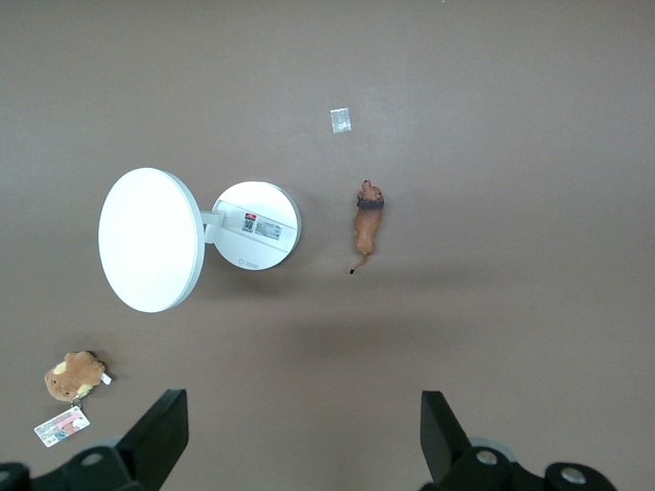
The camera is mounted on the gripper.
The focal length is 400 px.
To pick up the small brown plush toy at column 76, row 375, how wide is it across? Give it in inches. 2.2
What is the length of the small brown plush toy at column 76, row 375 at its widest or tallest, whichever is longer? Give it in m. 0.082
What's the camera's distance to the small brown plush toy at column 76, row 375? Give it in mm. 578
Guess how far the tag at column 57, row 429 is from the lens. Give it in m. 0.623
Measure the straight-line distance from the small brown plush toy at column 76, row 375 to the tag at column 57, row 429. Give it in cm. 12.3
